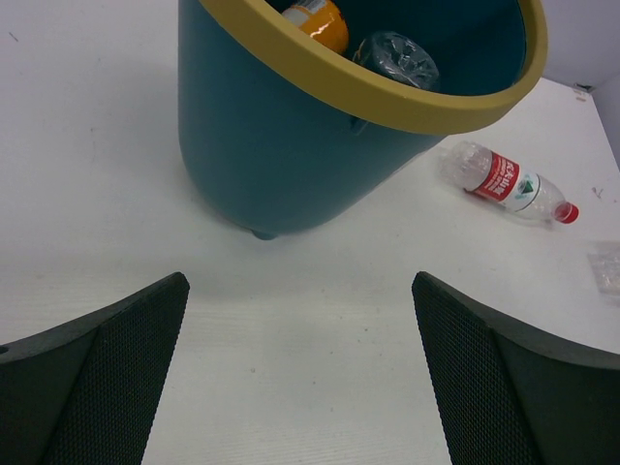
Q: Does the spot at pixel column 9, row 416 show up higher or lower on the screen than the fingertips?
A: Lower
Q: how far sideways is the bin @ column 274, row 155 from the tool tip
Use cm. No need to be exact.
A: 2 cm to the left
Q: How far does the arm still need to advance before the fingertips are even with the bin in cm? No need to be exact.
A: 12 cm
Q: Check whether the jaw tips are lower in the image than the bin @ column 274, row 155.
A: Yes
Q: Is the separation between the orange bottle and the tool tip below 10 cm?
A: No
